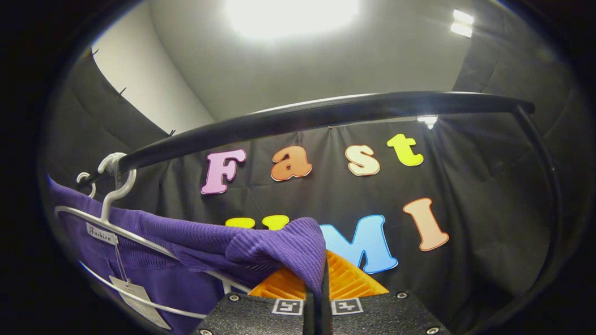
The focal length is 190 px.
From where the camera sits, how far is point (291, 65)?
5.804 ft

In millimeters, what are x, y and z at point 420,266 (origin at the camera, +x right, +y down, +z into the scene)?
(480, 464, 504)

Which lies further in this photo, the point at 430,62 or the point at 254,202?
the point at 430,62

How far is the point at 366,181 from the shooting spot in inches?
32.29

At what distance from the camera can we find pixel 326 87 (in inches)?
82.18

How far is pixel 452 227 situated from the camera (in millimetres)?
555

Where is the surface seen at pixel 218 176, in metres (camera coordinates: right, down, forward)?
(-0.444, 0.058, 0.951)

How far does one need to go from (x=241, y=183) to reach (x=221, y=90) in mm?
1826

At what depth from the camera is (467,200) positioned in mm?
540

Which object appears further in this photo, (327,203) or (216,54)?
(216,54)

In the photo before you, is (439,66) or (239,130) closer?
(239,130)

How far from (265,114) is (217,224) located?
2.845ft

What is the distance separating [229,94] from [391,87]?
85.91 inches

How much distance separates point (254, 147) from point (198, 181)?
1.355ft

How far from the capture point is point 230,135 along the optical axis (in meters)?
0.10

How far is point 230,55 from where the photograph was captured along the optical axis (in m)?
1.57

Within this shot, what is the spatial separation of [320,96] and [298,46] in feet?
2.82

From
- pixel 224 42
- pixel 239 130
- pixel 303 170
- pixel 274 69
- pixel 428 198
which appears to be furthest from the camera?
pixel 274 69

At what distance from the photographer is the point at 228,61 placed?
1644 mm

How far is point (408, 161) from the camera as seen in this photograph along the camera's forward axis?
844mm

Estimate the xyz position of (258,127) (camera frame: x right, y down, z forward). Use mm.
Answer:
(-22, -25, 96)

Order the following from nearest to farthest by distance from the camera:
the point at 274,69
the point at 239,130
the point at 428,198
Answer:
the point at 239,130, the point at 428,198, the point at 274,69

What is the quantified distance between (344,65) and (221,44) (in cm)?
144.3
